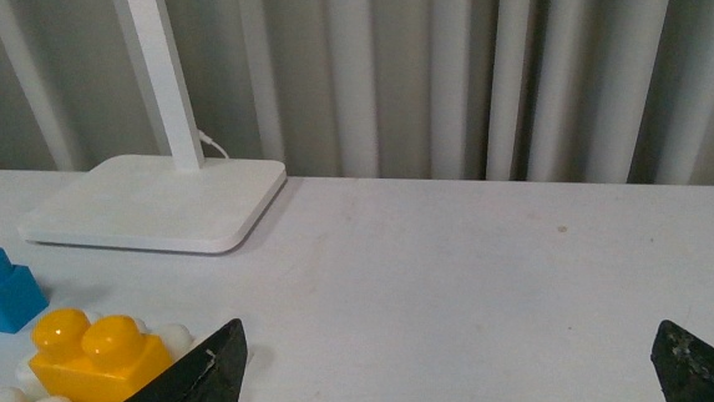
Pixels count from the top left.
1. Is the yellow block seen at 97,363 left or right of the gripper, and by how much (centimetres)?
left 16.3 cm
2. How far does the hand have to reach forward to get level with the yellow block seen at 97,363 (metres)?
around 0.105 m
